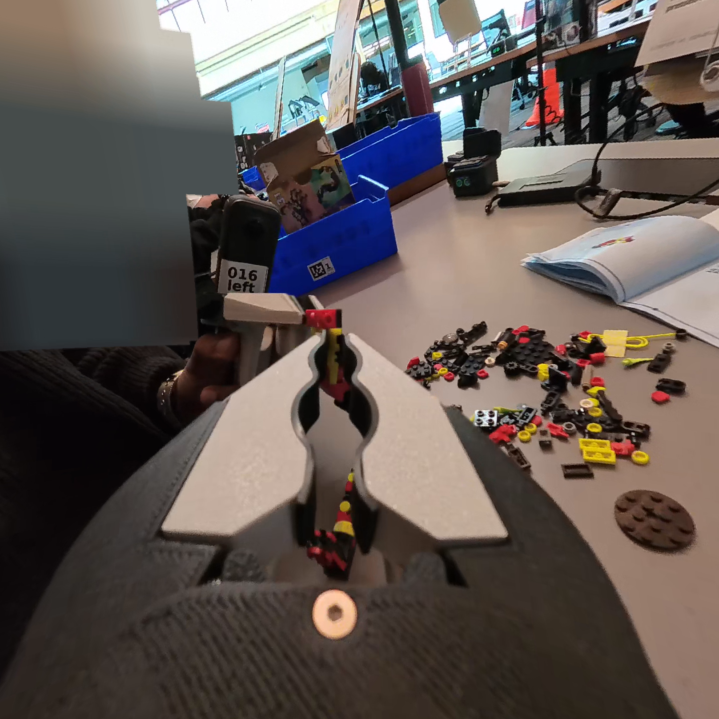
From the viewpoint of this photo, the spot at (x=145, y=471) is 0.072 metres away.
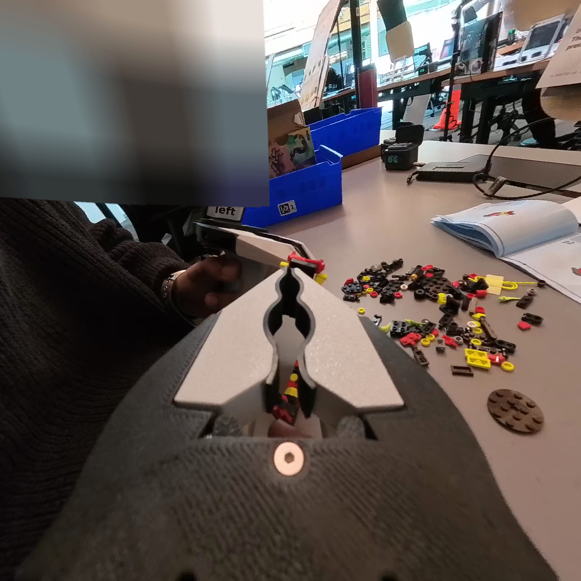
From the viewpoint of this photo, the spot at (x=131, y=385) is 0.217 metres away.
